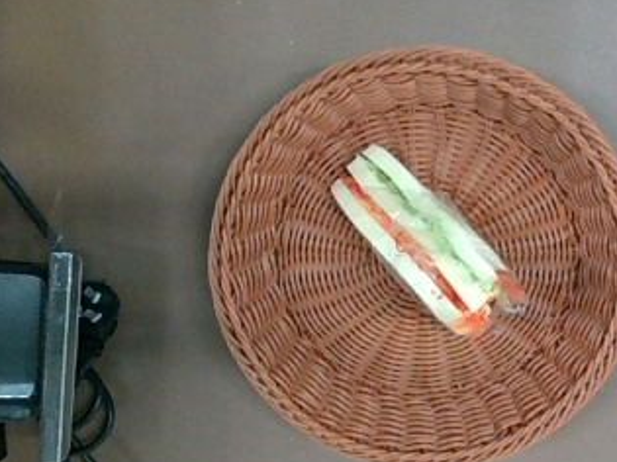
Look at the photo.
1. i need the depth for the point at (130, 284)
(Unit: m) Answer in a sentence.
The camera sees the point at (130, 284) at a depth of 0.604 meters.
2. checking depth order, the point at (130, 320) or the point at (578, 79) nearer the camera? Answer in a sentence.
The point at (130, 320) and the point at (578, 79) differ in depth, and the closer of them is the point at (578, 79).
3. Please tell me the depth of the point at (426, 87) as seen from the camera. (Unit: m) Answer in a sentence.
From where the picture was taken, the point at (426, 87) is about 0.505 meters away.
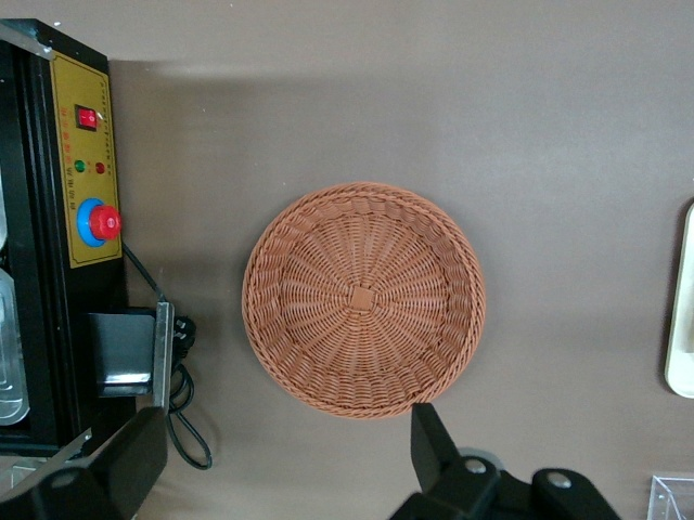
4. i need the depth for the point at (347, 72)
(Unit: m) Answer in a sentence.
The camera sees the point at (347, 72) at a depth of 0.520 meters.
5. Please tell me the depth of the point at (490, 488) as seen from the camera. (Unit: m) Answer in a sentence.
From where the picture was taken, the point at (490, 488) is about 0.097 meters away.
